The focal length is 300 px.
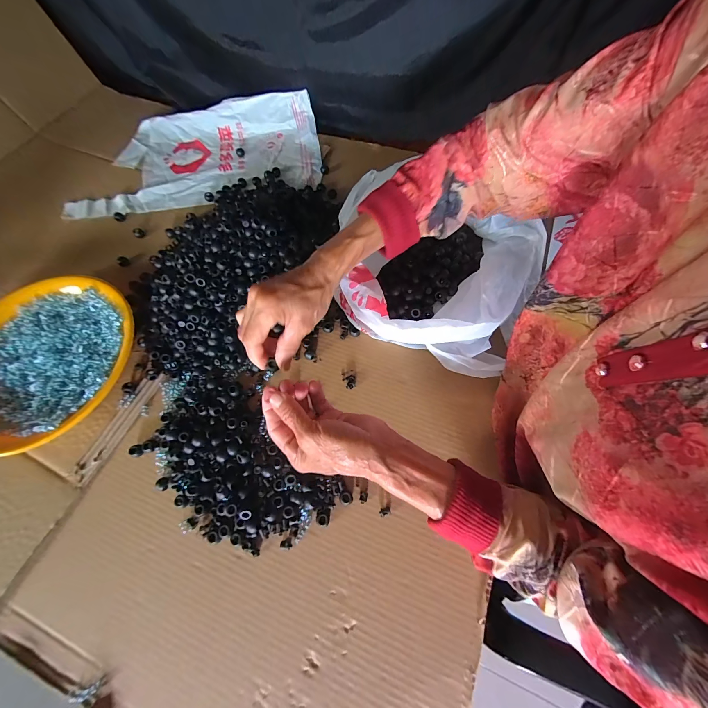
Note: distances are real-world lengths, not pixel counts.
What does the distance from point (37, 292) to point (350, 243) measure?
1.558 ft

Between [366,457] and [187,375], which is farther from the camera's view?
[187,375]

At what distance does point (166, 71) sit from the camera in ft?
2.037

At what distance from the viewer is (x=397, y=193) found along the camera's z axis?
11.64 inches

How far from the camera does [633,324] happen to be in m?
0.199

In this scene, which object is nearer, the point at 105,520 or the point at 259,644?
the point at 259,644

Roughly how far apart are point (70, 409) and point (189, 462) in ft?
0.533

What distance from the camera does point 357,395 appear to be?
386mm

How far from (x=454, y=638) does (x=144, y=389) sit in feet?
1.492

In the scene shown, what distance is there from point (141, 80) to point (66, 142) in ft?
0.692

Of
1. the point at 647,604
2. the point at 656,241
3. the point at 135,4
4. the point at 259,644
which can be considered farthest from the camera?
the point at 135,4

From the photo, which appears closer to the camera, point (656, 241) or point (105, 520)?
point (656, 241)

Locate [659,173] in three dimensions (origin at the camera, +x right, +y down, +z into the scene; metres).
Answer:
(0.198, -0.118, 0.193)

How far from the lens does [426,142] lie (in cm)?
54.6

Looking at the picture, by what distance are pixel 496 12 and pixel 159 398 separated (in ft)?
2.263

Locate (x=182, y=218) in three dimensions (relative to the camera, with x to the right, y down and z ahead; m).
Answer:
(-0.294, -0.233, 0.511)

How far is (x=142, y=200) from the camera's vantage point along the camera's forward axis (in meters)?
0.540

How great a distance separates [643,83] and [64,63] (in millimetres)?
1052

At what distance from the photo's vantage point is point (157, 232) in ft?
1.665

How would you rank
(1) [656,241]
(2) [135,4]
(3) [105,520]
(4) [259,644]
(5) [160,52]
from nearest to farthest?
(1) [656,241] < (4) [259,644] < (3) [105,520] < (2) [135,4] < (5) [160,52]

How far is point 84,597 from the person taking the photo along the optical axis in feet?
1.032

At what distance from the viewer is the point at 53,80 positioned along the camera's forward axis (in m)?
0.661

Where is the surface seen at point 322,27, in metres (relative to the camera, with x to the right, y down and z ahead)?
(-0.049, -0.510, 0.465)
